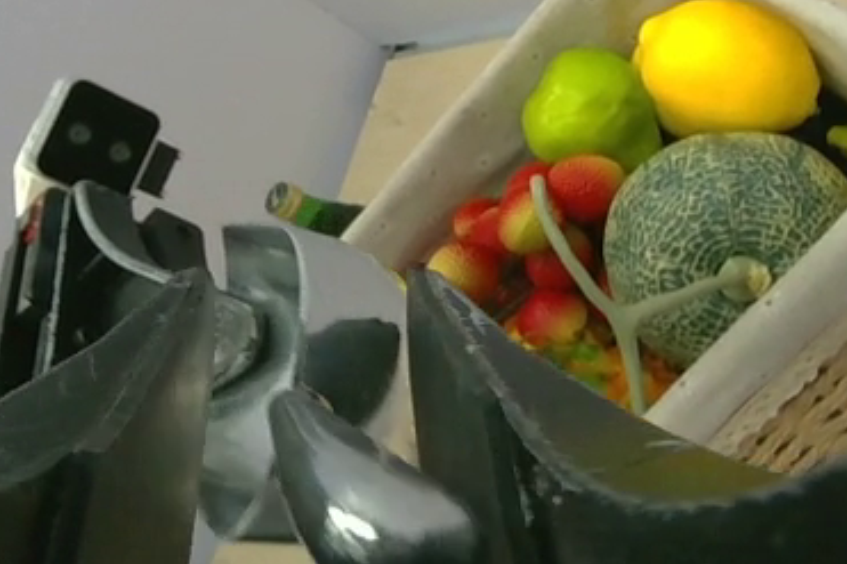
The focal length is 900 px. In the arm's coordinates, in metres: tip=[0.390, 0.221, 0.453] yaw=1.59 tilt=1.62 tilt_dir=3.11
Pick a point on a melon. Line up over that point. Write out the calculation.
Melon: pixel (736, 197)
Where the gripper would land: (348, 306)
Offset right in the picture ≈ -0.005 m (measured parallel to the ground, though from here the point appears right of the landing spot)
Offset up in the picture ≈ 0.175 m
Picture right, in the arm's axes = (cos(yaw), sin(yaw)) = (cos(1.59), sin(1.59)) = (-0.019, 1.000)
Picture up, in the arm's axes = (-sin(yaw), cos(yaw)) = (-1.000, -0.019)
Move = offset right × picture right + offset up × picture up = -0.005 × (-0.019, 1.000) + 0.175 × (-1.000, -0.019) = (-0.175, -0.008) m
Goal = tip + move = (0.390, 0.221) + (-0.175, -0.008) = (0.215, 0.213) m
Distance to move = √((-0.175)² + (-0.008)²) = 0.175 m
Lined up already (within 0.02 m)? 0.175 ≥ 0.02, so no
